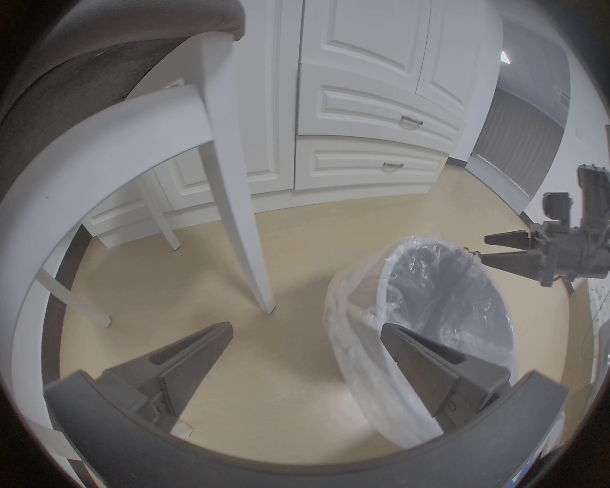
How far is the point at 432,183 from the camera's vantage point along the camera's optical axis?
28.78 inches

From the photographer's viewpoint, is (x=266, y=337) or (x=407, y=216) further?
(x=407, y=216)

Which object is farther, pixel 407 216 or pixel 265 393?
pixel 407 216

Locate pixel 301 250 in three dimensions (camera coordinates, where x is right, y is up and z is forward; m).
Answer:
(-0.009, -0.016, 0.481)

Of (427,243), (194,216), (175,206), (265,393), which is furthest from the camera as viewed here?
(194,216)

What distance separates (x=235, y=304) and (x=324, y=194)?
1.553 feet

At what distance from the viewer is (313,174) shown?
0.512 meters

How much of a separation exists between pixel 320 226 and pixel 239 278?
0.989 feet

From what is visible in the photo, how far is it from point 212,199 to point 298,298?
0.390 m

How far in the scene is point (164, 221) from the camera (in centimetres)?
37.8

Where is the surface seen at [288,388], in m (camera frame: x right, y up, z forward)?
(-0.031, -0.277, 0.255)

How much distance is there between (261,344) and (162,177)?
499mm

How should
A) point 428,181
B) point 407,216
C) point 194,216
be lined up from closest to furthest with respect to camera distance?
point 194,216, point 407,216, point 428,181

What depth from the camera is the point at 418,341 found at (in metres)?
0.064

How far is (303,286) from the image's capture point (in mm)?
407

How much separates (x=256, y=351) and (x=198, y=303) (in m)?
0.184

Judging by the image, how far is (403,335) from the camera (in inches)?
2.84

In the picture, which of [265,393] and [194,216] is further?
[194,216]

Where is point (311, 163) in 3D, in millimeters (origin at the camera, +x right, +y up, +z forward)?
(22, 250, 480)

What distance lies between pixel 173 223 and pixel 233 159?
0.540 meters

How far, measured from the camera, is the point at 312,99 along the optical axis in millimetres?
327

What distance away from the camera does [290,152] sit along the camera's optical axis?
432mm

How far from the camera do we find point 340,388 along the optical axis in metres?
0.258
